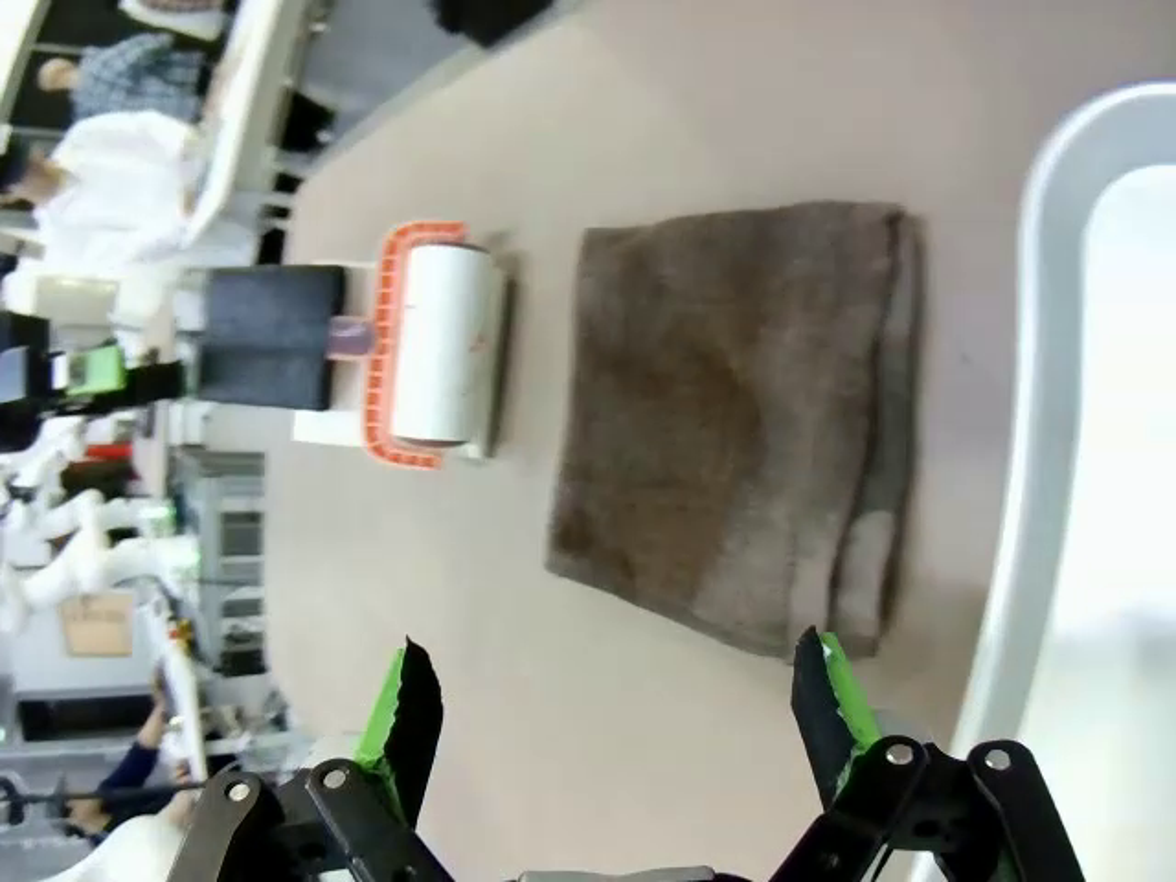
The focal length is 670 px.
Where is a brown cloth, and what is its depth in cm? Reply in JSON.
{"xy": [737, 469], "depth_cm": 24.1}
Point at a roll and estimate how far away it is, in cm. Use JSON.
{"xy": [447, 348], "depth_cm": 34.2}
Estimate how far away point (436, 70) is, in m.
2.167
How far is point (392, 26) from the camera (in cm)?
247.5
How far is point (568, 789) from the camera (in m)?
0.325
